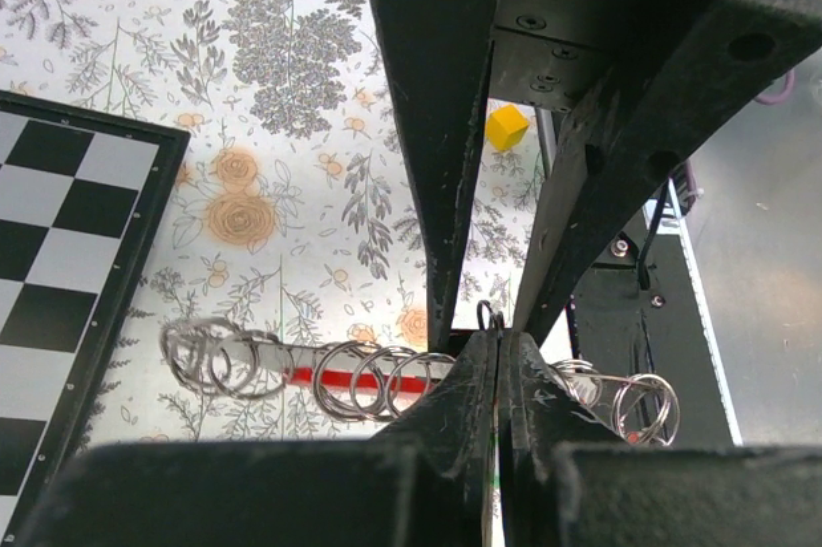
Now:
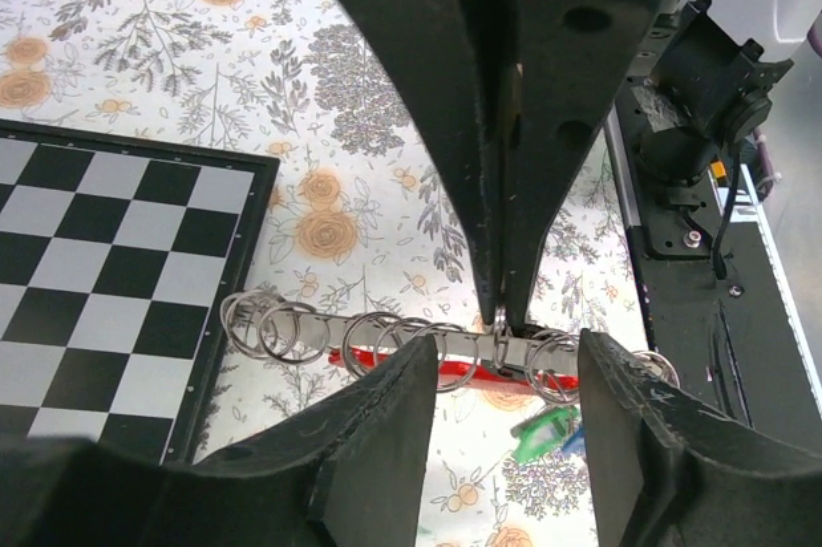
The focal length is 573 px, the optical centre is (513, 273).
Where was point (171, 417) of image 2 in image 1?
[44, 419]
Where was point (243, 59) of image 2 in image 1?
[150, 15]
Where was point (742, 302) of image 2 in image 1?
[663, 312]
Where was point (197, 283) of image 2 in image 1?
[83, 266]
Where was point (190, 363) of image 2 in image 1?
[71, 357]
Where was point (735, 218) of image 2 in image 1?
[660, 230]
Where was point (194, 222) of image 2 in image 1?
[83, 195]
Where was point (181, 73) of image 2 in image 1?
[72, 23]
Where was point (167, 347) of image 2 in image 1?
[42, 338]
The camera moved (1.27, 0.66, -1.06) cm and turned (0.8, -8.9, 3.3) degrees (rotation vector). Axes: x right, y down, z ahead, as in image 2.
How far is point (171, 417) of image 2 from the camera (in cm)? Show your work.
Match in image 1: (44, 419)
Lens distortion: small
Corrected for the turn = (44, 419) rotated by (-0.8, 8.9, -3.3) degrees = (184, 434)
Parallax in y = 434 - 417 = 17 px
Pixels from centre = 434 - 273 = 161 px
Depth = (focal length · move down - pixels from centre · move ahead) / parallax = (573 · 0.66 - 161 · (-1.06)) / 17 = (378.18 - (-170.66)) / 17 = 548.84 / 17 = 32.3 cm
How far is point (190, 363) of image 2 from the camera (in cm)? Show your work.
Match in image 1: (71, 357)
Lens distortion: small
Corrected for the turn = (71, 357) rotated by (-0.8, 8.9, -3.3) degrees = (203, 377)
Parallax in y = 377 - 363 = 14 px
Pixels from centre = 377 - 273 = 104 px
Depth = (focal length · move down - pixels from centre · move ahead) / parallax = (573 · 0.66 - 104 · (-1.06)) / 14 = (378.18 - (-110.24)) / 14 = 488.42 / 14 = 34.9 cm
